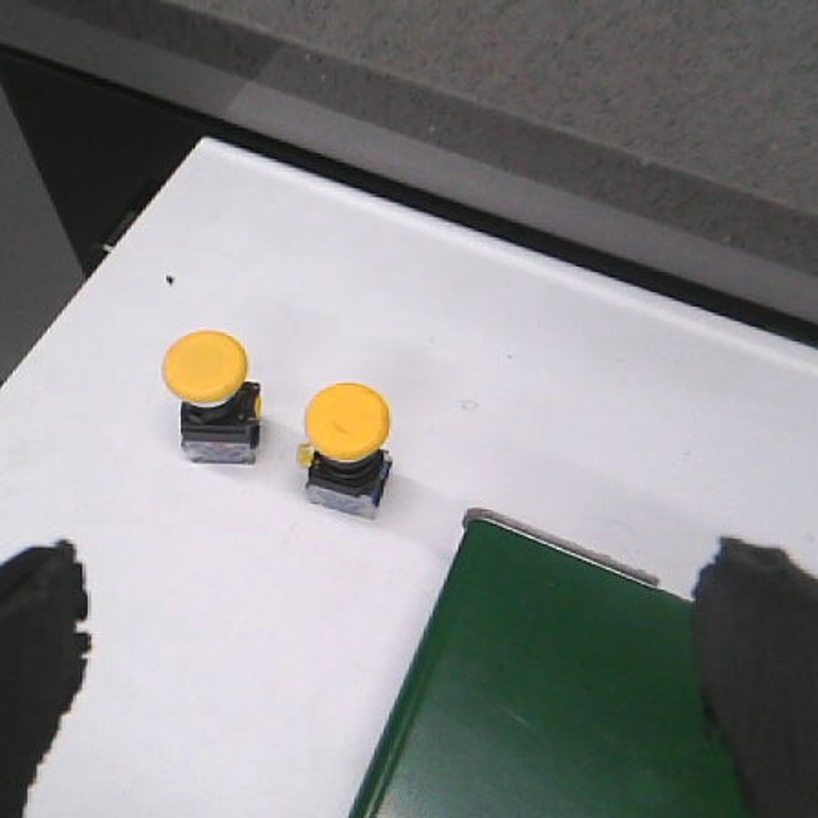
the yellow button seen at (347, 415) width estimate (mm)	36
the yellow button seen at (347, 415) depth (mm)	389
